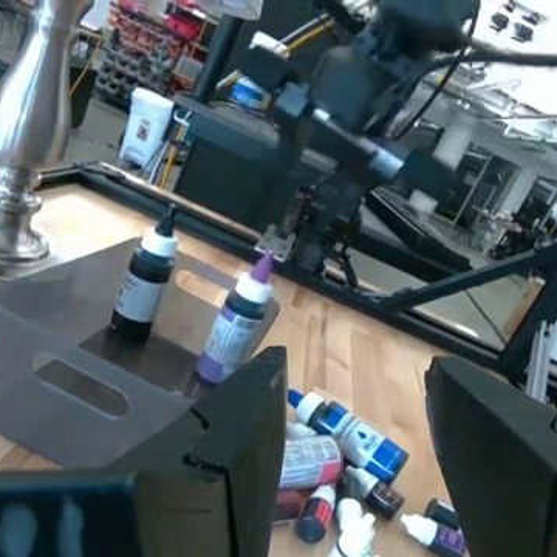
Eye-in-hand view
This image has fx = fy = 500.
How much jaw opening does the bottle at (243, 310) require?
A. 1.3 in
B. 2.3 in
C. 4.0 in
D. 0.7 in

A

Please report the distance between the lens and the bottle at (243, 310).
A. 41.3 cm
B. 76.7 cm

A

